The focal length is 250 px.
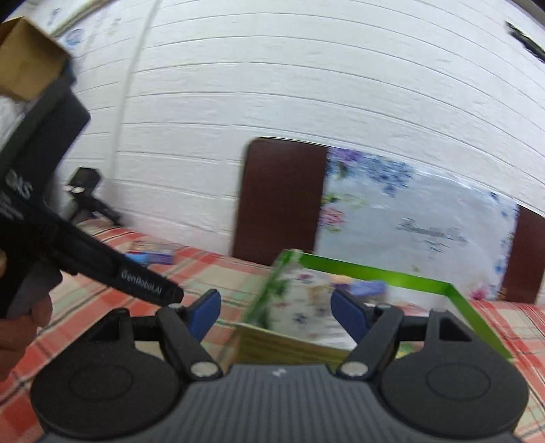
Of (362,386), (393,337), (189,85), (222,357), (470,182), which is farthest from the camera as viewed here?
(189,85)

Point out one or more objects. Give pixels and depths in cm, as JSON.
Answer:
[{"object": "green box", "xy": [477, 320], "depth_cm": 23.4}]

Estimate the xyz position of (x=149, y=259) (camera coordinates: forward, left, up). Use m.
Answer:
(0.393, 0.222, -0.041)

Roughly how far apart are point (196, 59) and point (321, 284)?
568 mm

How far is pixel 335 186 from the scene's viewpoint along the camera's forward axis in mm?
458

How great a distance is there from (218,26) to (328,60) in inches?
11.13

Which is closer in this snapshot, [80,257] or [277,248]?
[80,257]

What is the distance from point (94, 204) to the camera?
0.473 metres

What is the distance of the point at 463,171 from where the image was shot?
42.9 centimetres

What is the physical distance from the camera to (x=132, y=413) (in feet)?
0.118

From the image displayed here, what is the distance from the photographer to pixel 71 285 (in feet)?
0.860

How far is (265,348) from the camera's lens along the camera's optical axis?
18.6 centimetres

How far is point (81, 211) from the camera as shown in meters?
0.464

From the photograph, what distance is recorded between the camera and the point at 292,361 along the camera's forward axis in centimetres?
18.4

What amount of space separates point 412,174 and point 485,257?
0.266m

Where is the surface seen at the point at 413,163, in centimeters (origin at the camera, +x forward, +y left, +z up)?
(44.5, -26.9, 14.3)

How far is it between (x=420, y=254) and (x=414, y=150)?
0.209 meters

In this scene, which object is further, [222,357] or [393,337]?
[222,357]
